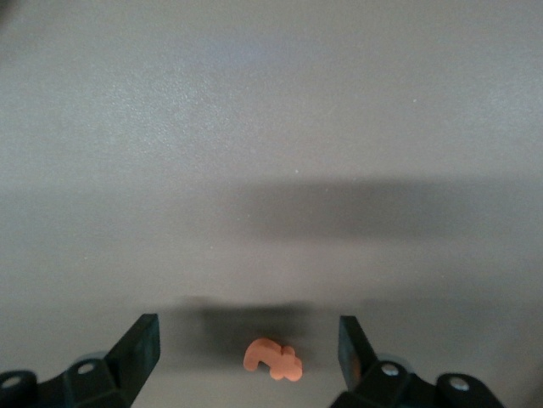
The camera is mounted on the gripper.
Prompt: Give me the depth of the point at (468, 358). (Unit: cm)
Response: 17.5 cm

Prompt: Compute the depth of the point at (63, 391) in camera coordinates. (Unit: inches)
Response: 3.9 in

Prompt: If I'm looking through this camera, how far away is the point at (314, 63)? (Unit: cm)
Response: 15.9 cm

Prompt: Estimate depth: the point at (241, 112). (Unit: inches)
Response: 6.4 in

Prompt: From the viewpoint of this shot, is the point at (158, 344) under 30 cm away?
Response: Yes

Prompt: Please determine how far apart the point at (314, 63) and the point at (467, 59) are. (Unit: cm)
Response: 7.2 cm

